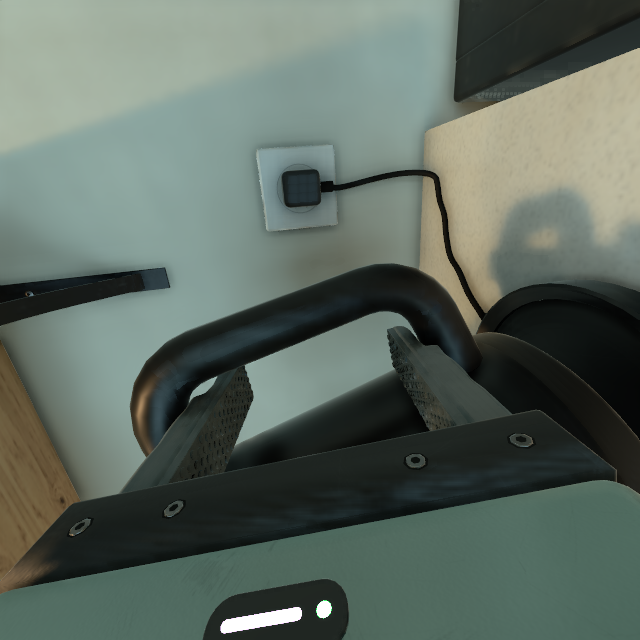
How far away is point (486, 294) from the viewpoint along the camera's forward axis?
29.9cm

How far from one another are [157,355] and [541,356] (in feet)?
0.557

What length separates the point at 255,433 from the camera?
46.7cm

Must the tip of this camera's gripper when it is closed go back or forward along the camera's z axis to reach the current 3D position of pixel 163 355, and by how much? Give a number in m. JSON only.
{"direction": "back", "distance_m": 0.052}

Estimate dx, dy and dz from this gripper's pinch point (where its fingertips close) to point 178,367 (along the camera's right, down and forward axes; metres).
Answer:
(-0.057, -0.006, -0.054)

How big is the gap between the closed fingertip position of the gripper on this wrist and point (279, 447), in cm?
5.1

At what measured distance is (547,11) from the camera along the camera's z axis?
0.770 ft

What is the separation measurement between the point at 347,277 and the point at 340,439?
0.073m

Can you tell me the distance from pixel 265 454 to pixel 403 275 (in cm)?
10.6

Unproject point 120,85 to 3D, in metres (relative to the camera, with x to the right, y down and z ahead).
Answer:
(-0.188, -0.220, 0.300)

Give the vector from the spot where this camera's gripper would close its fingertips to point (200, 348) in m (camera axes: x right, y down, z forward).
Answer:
(-0.048, -0.014, -0.053)

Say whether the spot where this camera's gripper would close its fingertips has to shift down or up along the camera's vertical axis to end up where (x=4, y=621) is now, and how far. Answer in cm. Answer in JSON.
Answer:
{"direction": "down", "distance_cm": 2.2}

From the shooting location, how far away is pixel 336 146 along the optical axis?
353 mm

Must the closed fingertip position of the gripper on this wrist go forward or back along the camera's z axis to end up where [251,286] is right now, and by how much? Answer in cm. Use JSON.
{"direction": "forward", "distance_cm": 20.6}

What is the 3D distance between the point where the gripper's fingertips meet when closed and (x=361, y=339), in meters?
0.268

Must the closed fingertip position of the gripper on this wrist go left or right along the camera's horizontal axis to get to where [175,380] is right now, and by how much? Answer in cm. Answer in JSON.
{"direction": "left", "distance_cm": 5.9}

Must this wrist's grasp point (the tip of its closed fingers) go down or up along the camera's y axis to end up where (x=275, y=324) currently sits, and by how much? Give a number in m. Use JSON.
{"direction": "up", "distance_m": 0.023}

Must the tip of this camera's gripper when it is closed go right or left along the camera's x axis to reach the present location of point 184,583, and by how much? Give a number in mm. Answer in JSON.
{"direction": "left", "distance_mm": 20}

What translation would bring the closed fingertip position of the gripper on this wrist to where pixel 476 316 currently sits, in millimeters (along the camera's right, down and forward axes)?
(157, -29, 134)

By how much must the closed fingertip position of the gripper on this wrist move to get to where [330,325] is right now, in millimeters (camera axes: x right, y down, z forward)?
(5, -23, -45)
